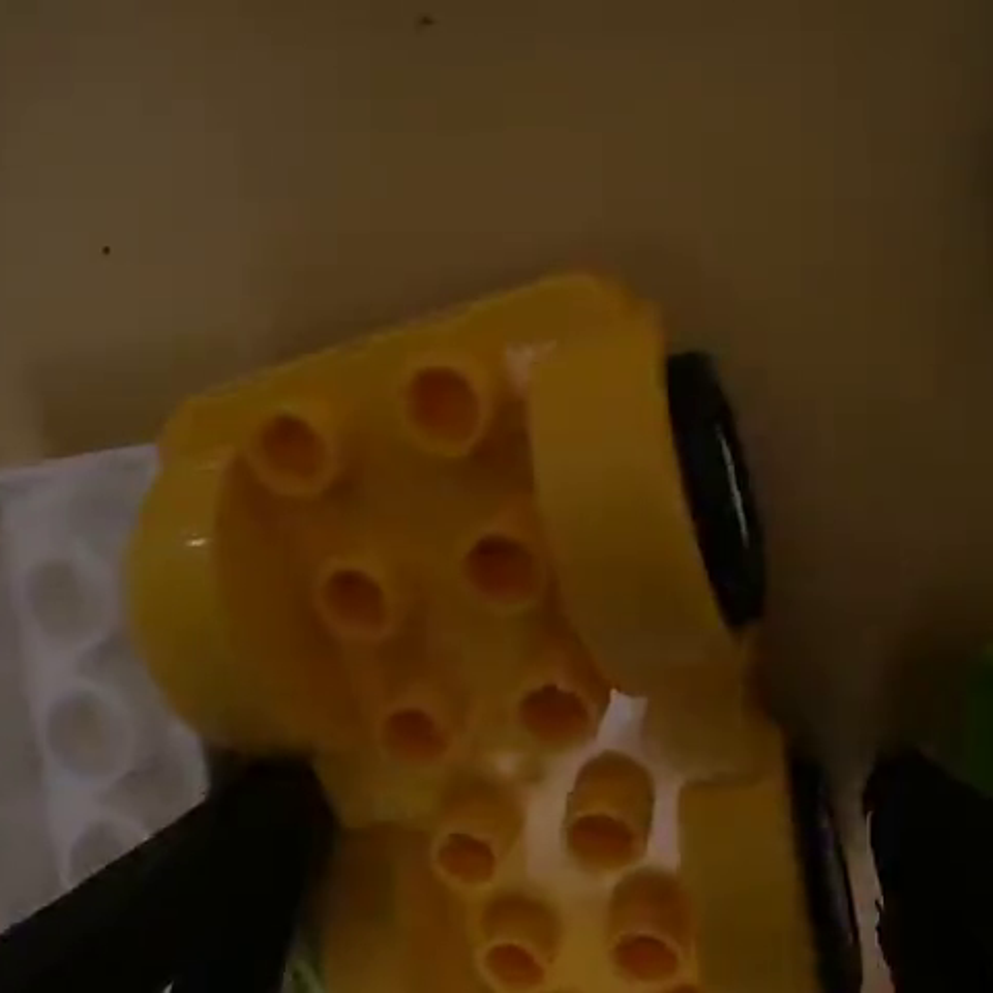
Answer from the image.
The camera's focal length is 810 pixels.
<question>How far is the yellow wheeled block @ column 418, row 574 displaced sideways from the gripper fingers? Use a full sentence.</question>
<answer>The TCP must translate sideways to align with the yellow wheeled block @ column 418, row 574, by 1.7 centimetres to the left.</answer>
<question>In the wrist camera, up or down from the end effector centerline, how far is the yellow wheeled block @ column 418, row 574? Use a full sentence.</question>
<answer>To bring the jaws onto the yellow wheeled block @ column 418, row 574 vertically in the wrist view, the gripper should travel 3.1 centimetres up.</answer>
